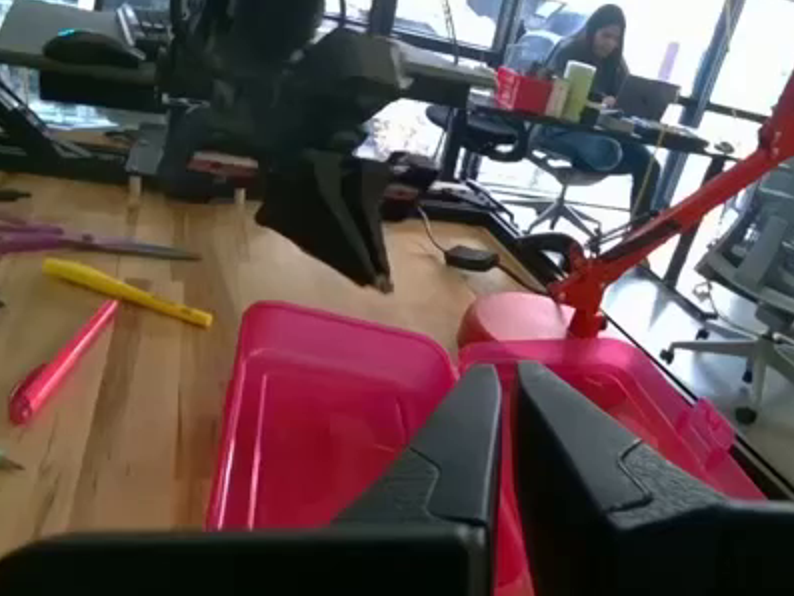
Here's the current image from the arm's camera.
(1) Would lifting the pink marker at (41, 383) straight up in the picture leave it on the right side of the image?
Solution: no
(2) Taking max over x of the image's centre point and the pink marker at (41, 383), which would be picked, the object or the centre?
Solution: the centre
